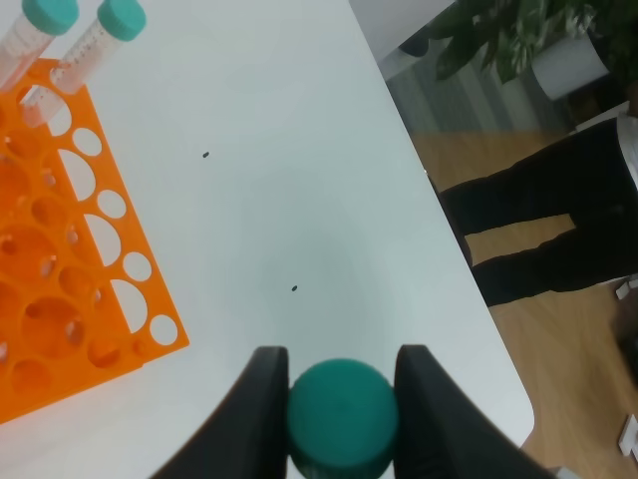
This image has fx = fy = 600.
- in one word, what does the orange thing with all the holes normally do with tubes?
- hold
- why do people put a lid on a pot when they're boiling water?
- it keeps the heat in so the water boils faster.
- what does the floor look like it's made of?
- it looks like it's made of wood.
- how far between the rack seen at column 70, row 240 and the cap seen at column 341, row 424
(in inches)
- Around 9.6 inches
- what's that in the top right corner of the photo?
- it's a leafy green plant in a light-coloured pot.
